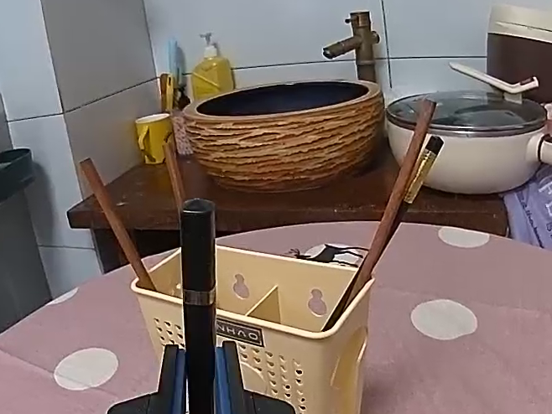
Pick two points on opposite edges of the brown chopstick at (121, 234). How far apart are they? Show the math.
Physical size ≈ 9.5 cm
Edge pixels: (83, 160), (150, 290)
Size in pixels = √((150 − 83)² + (290 − 160)²) = 146 px
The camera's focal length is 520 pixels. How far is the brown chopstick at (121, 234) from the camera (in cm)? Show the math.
Distance = focal length × physical size ÷ size in pixels = 520 × 9.5 ÷ 146 = 33.8 cm
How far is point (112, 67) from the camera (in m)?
1.140
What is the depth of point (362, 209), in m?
0.771
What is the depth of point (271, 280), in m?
0.347
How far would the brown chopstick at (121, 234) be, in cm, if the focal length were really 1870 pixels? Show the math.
Distance = focal length × physical size ÷ size in pixels = 1870 × 9.5 ÷ 146 = 121.7 cm
